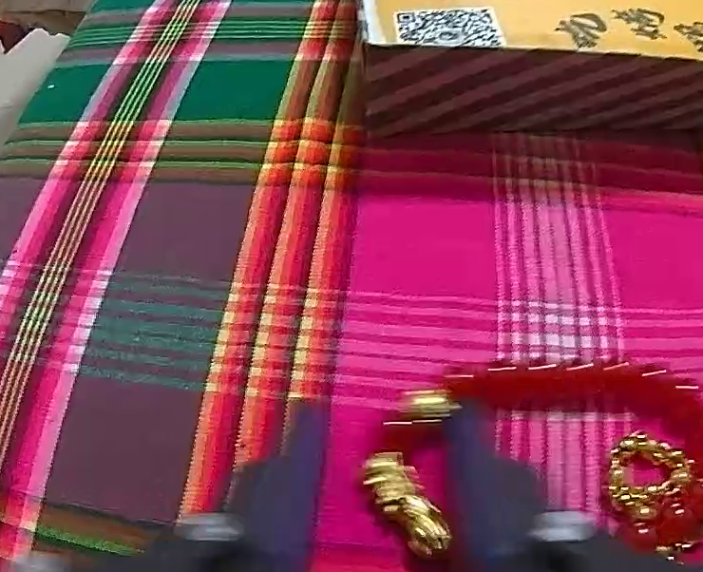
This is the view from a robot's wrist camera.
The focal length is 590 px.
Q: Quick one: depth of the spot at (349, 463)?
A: roughly 13 cm
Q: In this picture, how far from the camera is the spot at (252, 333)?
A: roughly 14 cm
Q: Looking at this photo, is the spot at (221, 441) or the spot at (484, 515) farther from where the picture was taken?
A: the spot at (221, 441)
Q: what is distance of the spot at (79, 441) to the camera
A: roughly 13 cm
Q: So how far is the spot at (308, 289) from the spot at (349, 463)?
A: roughly 5 cm
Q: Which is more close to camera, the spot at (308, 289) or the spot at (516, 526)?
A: the spot at (516, 526)
